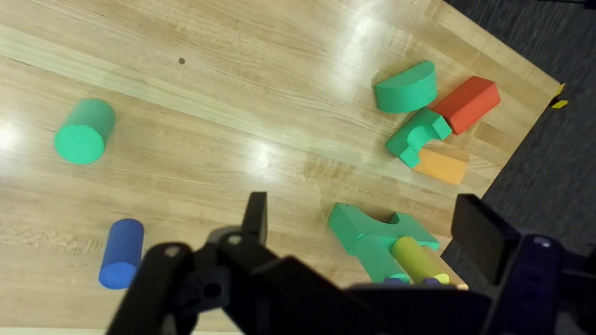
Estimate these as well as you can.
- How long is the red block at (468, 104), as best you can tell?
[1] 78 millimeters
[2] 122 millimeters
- [1] 78 millimeters
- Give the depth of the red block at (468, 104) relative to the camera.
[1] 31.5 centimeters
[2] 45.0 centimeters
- [2] 45.0 centimeters
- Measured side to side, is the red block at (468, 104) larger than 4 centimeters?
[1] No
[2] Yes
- [2] Yes
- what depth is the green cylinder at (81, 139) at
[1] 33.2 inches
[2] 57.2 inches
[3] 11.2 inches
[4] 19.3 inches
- [3] 11.2 inches
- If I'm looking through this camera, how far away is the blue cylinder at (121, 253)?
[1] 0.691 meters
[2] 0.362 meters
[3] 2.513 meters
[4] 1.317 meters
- [2] 0.362 meters
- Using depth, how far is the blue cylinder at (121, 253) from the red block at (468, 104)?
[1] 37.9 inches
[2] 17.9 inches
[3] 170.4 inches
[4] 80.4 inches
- [2] 17.9 inches
